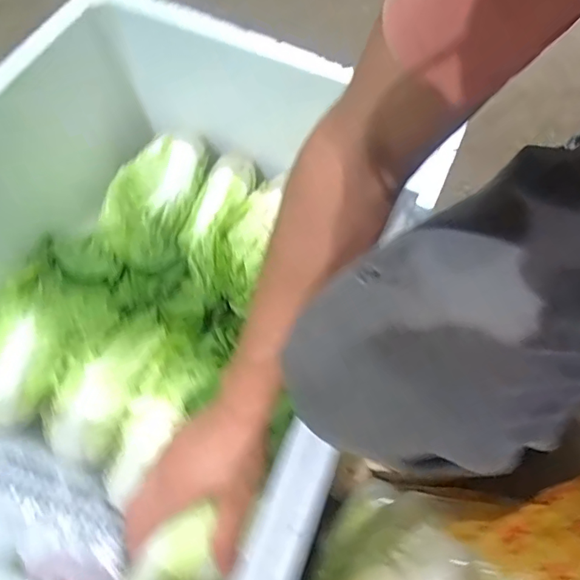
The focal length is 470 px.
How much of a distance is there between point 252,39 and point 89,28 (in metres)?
0.166

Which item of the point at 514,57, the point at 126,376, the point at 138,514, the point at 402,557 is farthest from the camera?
the point at 126,376

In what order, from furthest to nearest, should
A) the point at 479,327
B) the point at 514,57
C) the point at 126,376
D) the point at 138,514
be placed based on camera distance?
the point at 126,376 → the point at 138,514 → the point at 514,57 → the point at 479,327

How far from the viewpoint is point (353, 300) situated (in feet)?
0.756

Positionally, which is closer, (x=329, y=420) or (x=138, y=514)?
(x=329, y=420)

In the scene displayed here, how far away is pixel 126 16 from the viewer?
48.9cm

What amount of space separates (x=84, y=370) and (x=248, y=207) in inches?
10.63

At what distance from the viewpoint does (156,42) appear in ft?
1.709

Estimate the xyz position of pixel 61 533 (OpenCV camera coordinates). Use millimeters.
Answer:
(-230, 244, 467)

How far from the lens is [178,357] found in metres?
0.555

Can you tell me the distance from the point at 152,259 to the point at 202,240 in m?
0.066

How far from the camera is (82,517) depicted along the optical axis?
0.482 meters

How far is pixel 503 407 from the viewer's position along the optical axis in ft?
0.743

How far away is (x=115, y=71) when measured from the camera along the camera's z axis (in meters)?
0.549

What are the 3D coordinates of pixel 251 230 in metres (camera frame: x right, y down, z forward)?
(-0.045, -0.070, 0.546)

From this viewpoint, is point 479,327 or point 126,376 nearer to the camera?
point 479,327

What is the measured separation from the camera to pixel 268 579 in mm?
287

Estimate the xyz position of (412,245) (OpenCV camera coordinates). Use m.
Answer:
(0.065, -0.024, 0.247)

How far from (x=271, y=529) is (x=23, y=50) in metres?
0.503

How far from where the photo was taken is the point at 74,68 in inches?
20.03

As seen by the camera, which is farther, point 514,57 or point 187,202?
point 187,202

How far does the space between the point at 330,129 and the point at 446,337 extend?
0.178 meters

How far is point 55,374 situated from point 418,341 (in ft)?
1.527
